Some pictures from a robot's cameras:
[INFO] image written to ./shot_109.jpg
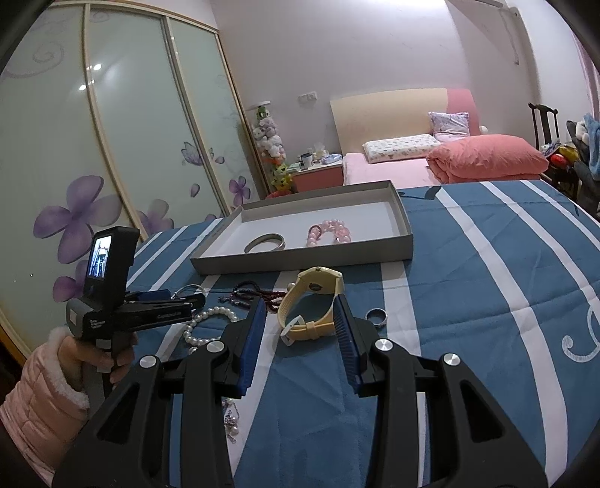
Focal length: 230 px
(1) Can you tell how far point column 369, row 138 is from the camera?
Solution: The scene depth at point column 369, row 138 is 76.4 inches.
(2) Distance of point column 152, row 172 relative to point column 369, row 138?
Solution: In the real scene, point column 369, row 138 and point column 152, row 172 are separated by 71.2 inches, point to point.
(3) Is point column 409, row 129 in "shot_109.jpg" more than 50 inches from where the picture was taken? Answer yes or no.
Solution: Yes.
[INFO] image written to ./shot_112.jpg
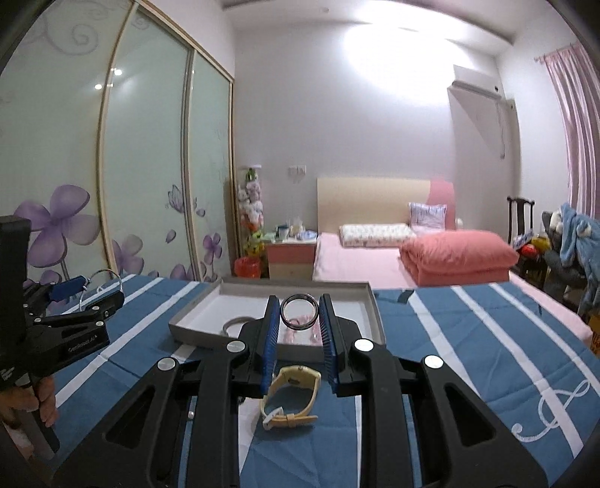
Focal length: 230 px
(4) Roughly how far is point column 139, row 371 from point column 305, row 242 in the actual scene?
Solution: A straight line from point column 139, row 371 to point column 305, row 242 would be 72.9 inches long.
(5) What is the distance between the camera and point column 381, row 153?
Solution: The estimated depth of point column 381, row 153 from the camera is 82.9 inches.
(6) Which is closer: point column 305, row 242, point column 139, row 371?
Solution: For point column 305, row 242 versus point column 139, row 371, closer to the camera is point column 139, row 371.
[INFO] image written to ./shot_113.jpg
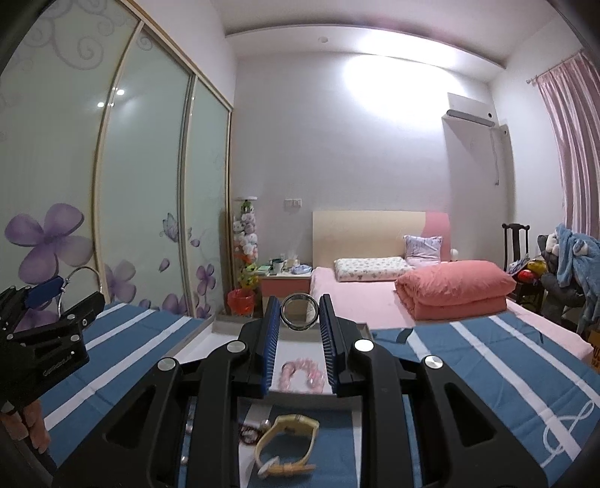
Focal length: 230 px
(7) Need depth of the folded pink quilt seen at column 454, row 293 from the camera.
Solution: The image puts the folded pink quilt seen at column 454, row 293 at a depth of 39.0 inches.
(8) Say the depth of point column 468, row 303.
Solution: The scene depth at point column 468, row 303 is 38.7 inches.
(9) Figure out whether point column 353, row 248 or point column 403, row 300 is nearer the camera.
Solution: Looking at point column 403, row 300 and point column 353, row 248, what sits nearer the lens is point column 403, row 300.
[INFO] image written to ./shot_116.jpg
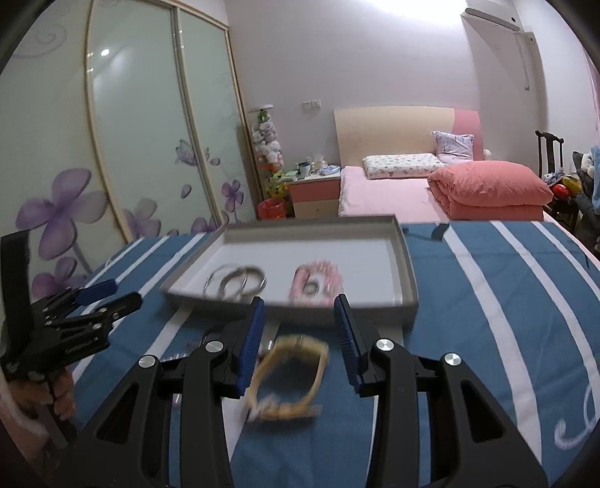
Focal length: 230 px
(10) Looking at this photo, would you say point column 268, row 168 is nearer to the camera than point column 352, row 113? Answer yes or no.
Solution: No.
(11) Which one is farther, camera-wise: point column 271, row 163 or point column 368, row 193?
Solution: Of point column 271, row 163 and point column 368, row 193, the camera is farther from point column 271, row 163.
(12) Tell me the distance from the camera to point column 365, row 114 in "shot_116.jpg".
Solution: Point column 365, row 114 in "shot_116.jpg" lies at roughly 70.5 inches from the camera.
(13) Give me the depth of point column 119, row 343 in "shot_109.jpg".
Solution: Measured from the camera, point column 119, row 343 in "shot_109.jpg" is 6.4 inches away.
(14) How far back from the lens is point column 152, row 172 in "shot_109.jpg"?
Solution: From the look of it, point column 152, row 172 in "shot_109.jpg" is 41.9 inches from the camera.
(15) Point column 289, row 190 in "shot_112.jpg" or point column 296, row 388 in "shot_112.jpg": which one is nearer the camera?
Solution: Checking point column 289, row 190 in "shot_112.jpg" against point column 296, row 388 in "shot_112.jpg", the one with less depth is point column 296, row 388 in "shot_112.jpg".
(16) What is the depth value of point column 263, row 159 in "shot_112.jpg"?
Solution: Point column 263, row 159 in "shot_112.jpg" is at a depth of 89.2 inches.
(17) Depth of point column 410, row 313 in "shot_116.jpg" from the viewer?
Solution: Relative to the camera, point column 410, row 313 in "shot_116.jpg" sits at a depth of 7.7 inches.
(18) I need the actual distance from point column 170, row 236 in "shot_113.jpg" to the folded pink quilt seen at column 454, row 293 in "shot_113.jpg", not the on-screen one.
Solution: Measured in 3D, the distance from point column 170, row 236 in "shot_113.jpg" to the folded pink quilt seen at column 454, row 293 in "shot_113.jpg" is 69.5 inches.
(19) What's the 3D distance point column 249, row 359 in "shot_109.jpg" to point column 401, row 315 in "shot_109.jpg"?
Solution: The actual distance between point column 249, row 359 in "shot_109.jpg" and point column 401, row 315 in "shot_109.jpg" is close to 6.4 inches.
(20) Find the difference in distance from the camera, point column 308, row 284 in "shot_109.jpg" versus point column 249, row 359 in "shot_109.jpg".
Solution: Depth-wise, point column 308, row 284 in "shot_109.jpg" exceeds point column 249, row 359 in "shot_109.jpg" by 6.3 inches.
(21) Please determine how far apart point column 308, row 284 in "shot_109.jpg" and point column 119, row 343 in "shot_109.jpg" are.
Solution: Measured in 3D, the distance from point column 308, row 284 in "shot_109.jpg" to point column 119, row 343 in "shot_109.jpg" is 8.4 inches.
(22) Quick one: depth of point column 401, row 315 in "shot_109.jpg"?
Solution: The distance between the lens and point column 401, row 315 in "shot_109.jpg" is 7.6 inches.
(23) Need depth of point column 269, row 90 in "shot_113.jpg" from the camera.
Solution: Seen from the camera, point column 269, row 90 in "shot_113.jpg" lies at a depth of 87.4 inches.
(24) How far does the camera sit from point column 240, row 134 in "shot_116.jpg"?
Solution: The camera sees point column 240, row 134 in "shot_116.jpg" at a depth of 78.8 inches.
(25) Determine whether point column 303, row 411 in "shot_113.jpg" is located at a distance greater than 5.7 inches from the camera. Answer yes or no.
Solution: Yes.
